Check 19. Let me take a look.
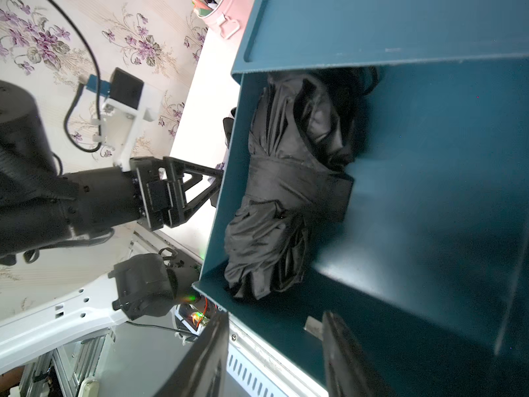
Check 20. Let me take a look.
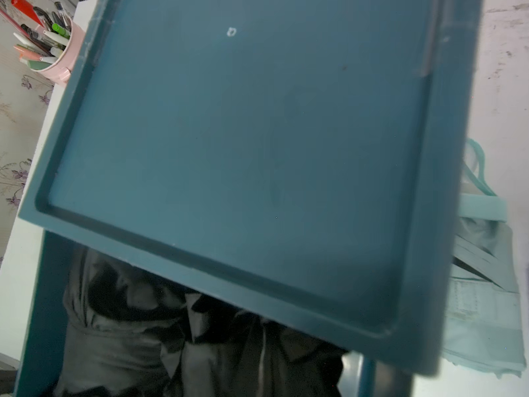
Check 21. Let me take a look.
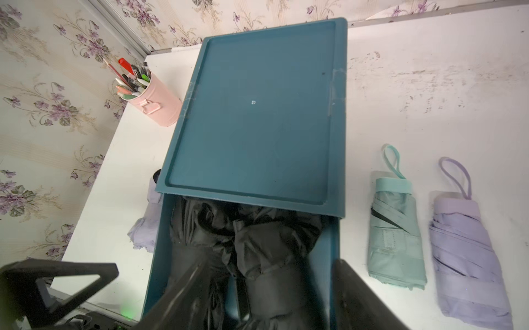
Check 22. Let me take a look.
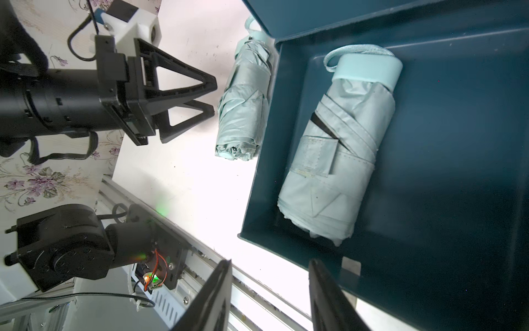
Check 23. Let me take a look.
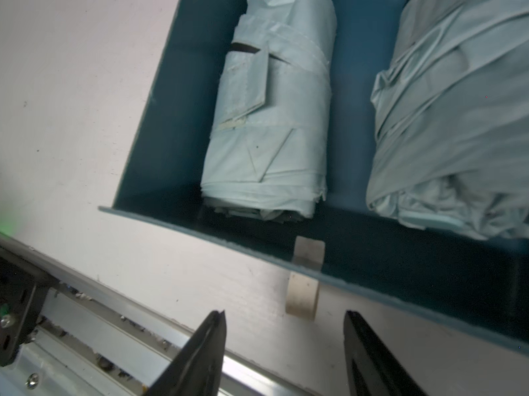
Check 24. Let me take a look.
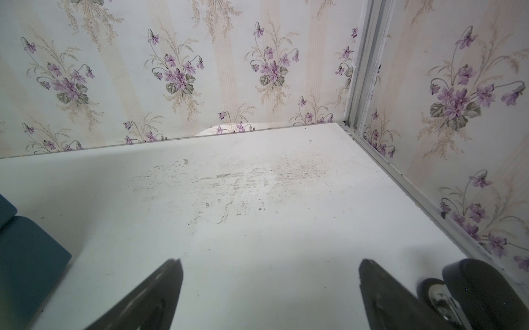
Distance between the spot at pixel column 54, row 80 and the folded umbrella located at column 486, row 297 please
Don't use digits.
twenty-nine inches
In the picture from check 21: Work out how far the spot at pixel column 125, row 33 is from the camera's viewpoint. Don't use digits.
twenty-five inches
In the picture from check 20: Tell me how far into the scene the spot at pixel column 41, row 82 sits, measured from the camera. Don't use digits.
twenty inches
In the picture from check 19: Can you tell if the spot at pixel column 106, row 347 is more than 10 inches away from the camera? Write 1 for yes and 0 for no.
1
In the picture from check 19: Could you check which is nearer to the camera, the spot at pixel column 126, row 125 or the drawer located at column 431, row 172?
the drawer located at column 431, row 172
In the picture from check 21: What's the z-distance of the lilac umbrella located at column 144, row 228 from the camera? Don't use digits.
fifteen inches
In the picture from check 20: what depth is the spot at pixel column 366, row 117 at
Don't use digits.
three inches
